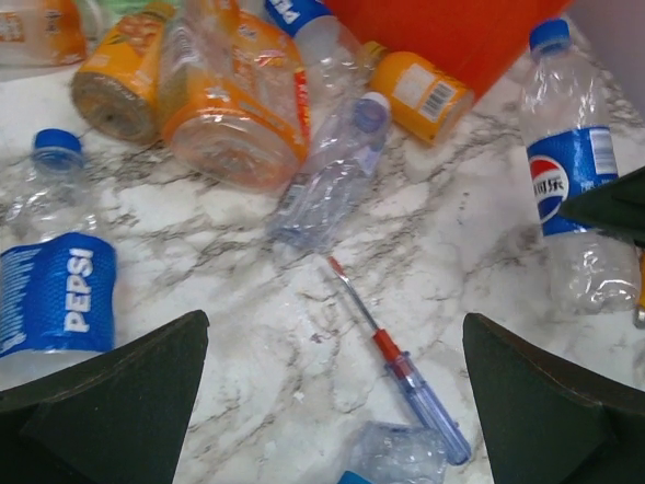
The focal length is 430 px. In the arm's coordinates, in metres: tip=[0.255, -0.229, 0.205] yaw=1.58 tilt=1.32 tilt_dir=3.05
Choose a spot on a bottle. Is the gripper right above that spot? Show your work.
Bottle: at (595, 268)
Going straight down, the gripper lands at: (255, 395)
Gap right in the image ~ 0.224 m
Gap up in the image ~ 0.085 m
Image right, in the arm's axes = (cos(yaw), sin(yaw)) = (cos(1.58), sin(1.58)) = (-0.009, 1.000)
Image up, in the arm's axes = (-sin(yaw), cos(yaw)) = (-1.000, -0.009)
Move = gap right * image right + gap up * image up = 0.224 * (-0.009, 1.000) + 0.085 * (-1.000, -0.009) = (-0.087, 0.223) m
New position = tip + move = (0.255, -0.229) + (-0.087, 0.223) = (0.168, -0.006) m
Distance to move = sqrt((-0.087)**2 + 0.223**2) = 0.239 m
Lined up (within 0.02 m)? 0.239 >= 0.02, so no
